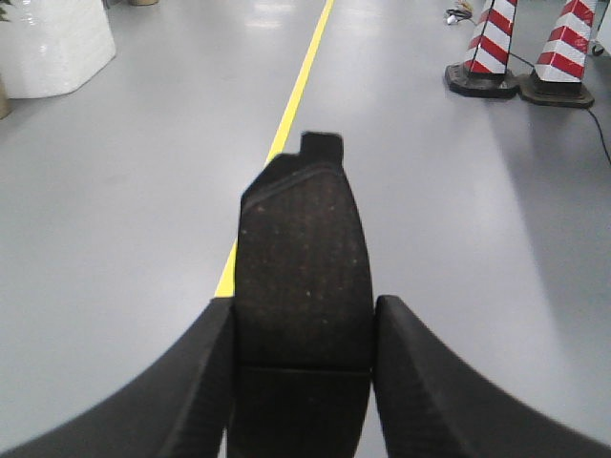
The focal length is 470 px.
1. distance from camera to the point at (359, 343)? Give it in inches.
5.2 in
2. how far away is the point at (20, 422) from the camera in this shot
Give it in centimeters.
113.1 cm
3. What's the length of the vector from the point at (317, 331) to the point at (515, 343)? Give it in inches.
54.7 in
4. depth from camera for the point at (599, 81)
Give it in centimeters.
279.8 cm
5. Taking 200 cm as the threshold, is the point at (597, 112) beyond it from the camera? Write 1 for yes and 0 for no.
1
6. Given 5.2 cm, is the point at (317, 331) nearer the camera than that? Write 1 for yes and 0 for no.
0
